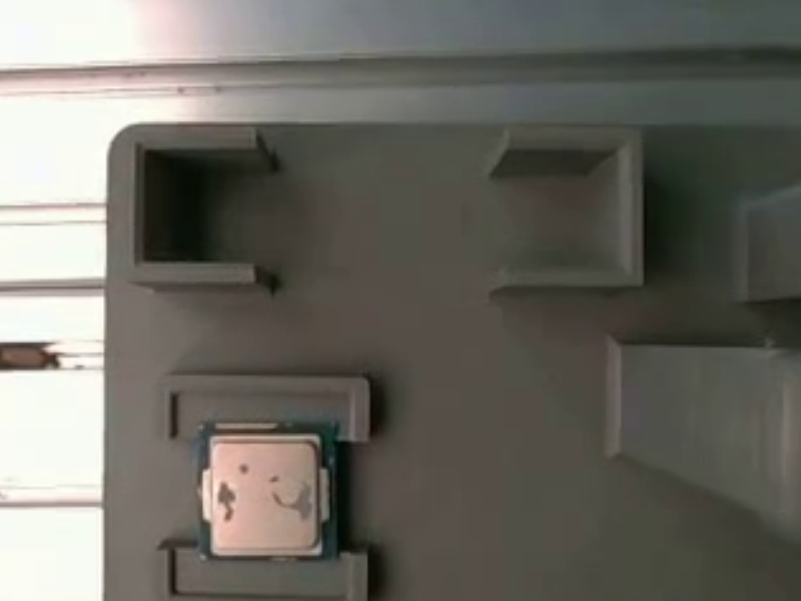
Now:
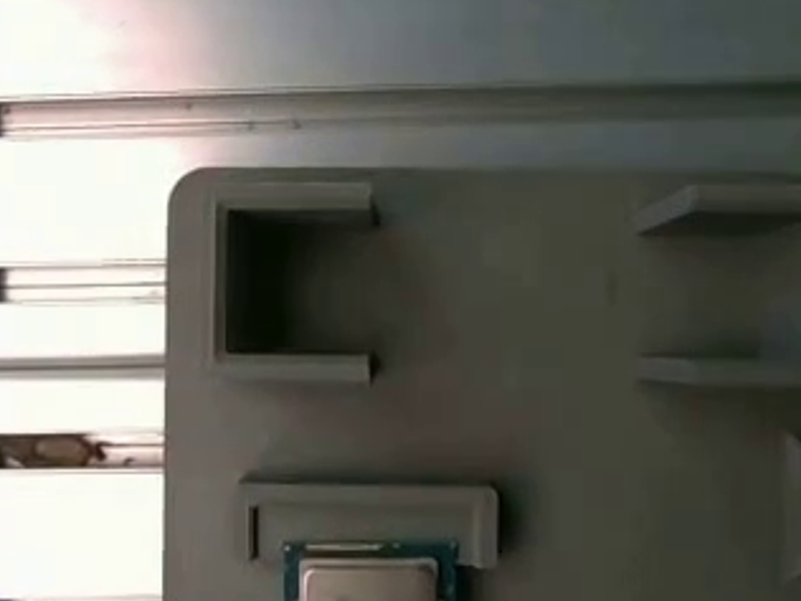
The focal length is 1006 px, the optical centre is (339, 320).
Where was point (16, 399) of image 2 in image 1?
out of view
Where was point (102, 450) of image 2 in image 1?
[57, 358]
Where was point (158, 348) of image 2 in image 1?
[101, 272]
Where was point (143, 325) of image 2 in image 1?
[91, 253]
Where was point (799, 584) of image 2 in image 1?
[621, 461]
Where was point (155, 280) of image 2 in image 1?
[100, 215]
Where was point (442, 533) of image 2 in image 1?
[324, 414]
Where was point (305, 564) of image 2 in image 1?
[215, 439]
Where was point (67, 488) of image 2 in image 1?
[26, 386]
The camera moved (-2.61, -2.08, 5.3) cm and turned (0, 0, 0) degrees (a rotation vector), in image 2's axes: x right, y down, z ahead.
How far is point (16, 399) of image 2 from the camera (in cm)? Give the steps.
In image 1: out of view, so can't triangulate
Estimated depth ≈ 24.1 cm
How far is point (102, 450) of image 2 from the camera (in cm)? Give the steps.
In image 1: (57, 358)
Lens distortion: small
With the camera's turn undone = (57, 358) rotated by (0, 0, 0) degrees = (57, 358)
Disparity in y = 358 - 450 = -92 px
Pixels from centre = 358 - 320 = 38 px
Depth = (focal length · move down - pixels from centre · move ahead) / disparity = (1006 · (-2.08) - 38 · 5.3) / (-92) = (-2092.48 - 201.4) / (-92) = -2293.88 / (-92) = 24.9 cm
